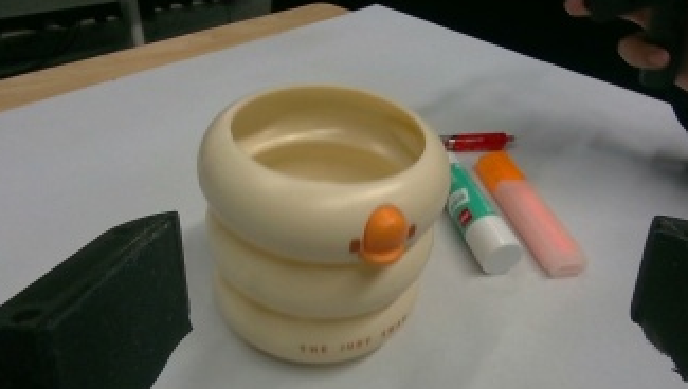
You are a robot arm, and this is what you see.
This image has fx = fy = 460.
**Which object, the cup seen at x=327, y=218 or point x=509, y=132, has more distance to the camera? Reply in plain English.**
In terms of distance to the camera, between the cup seen at x=327, y=218 and point x=509, y=132 the larger belongs to point x=509, y=132.

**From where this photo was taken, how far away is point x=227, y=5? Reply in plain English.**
The depth of point x=227, y=5 is 2503 millimetres.

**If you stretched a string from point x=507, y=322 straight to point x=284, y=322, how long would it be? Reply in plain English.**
The 3D distance between point x=507, y=322 and point x=284, y=322 comes to 125 millimetres.

